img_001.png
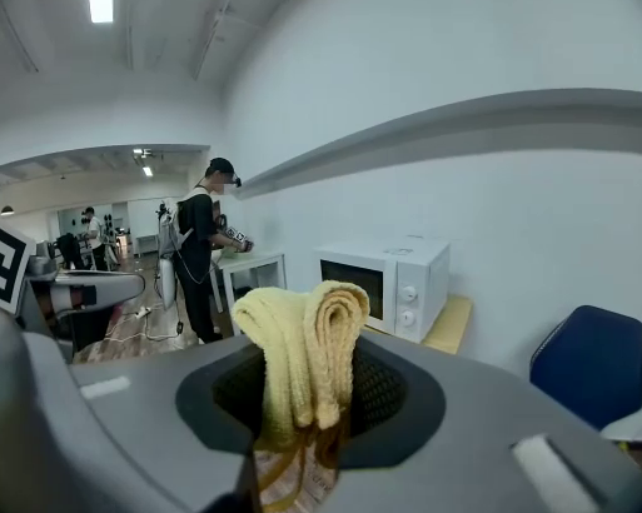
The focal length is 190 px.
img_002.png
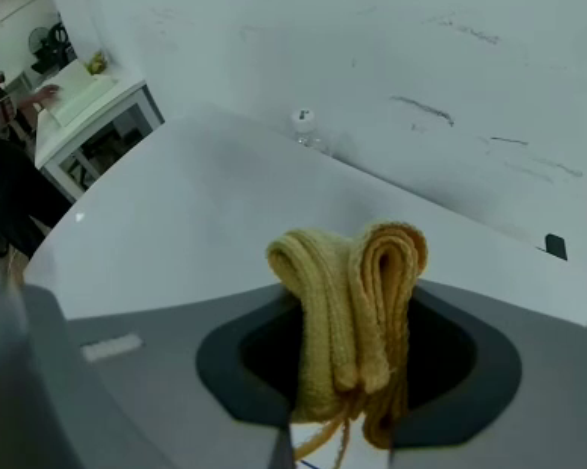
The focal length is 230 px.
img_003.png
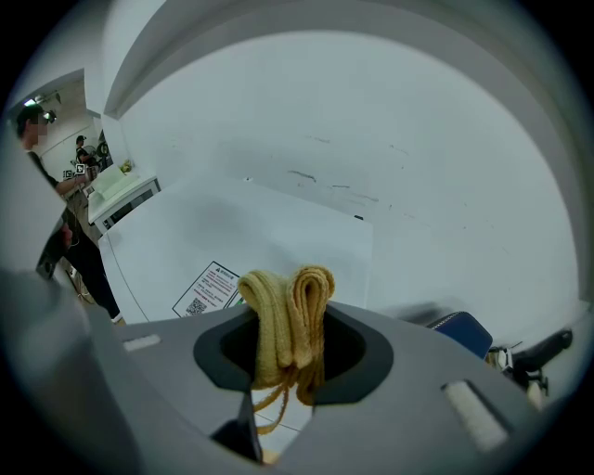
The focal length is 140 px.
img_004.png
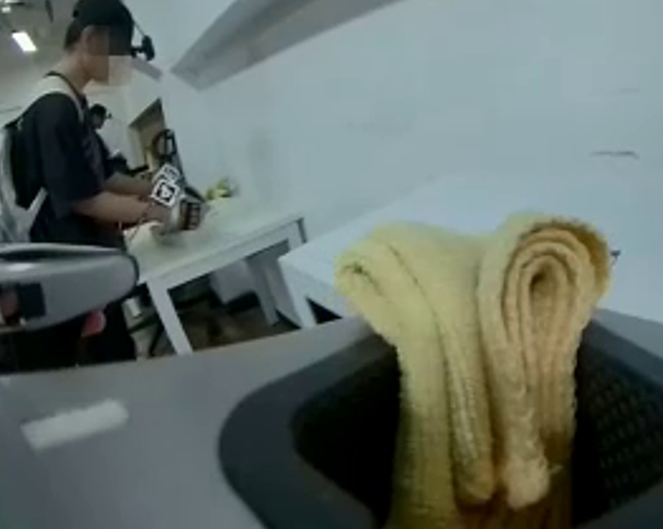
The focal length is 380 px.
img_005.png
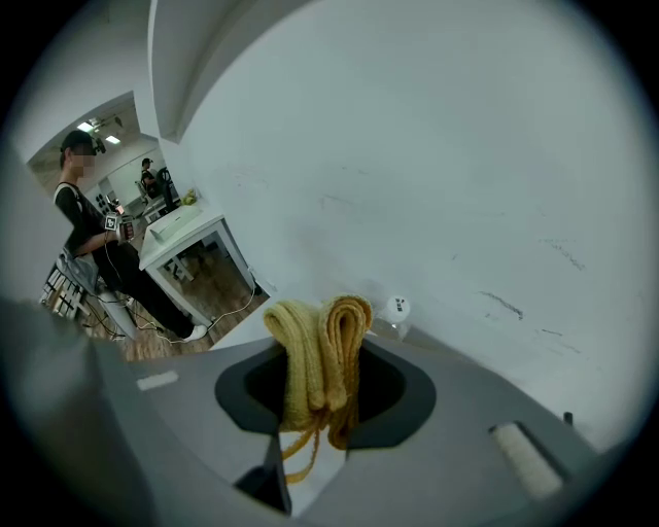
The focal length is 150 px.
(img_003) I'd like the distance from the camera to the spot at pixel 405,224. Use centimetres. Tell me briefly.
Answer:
It's 31.2 cm away.
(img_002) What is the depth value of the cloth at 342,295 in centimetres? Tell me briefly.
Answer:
I'd say 7.5 cm.
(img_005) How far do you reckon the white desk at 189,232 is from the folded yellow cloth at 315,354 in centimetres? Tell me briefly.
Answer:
It's about 109.7 cm.
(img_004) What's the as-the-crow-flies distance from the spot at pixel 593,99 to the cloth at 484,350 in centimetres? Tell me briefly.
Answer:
Around 55.0 cm.
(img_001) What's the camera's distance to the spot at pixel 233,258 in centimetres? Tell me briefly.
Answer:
Roughly 164.8 cm.
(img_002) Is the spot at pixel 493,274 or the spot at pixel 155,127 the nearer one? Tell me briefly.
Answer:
That's the spot at pixel 493,274.
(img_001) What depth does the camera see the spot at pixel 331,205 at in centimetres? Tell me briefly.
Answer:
Roughly 121.9 cm.
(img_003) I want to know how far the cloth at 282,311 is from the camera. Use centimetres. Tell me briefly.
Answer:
About 7.1 cm from the camera.
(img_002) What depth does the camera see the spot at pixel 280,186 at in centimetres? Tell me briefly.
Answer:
Roughly 17.6 cm from the viewpoint.
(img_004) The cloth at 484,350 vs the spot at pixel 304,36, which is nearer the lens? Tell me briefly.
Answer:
The cloth at 484,350 is in front.
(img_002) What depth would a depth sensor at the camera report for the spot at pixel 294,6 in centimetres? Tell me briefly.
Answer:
About 19.5 cm.
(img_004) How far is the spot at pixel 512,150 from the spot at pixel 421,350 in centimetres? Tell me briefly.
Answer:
It's about 63.4 cm.
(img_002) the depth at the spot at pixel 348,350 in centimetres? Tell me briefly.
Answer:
Estimated at 7.5 cm.
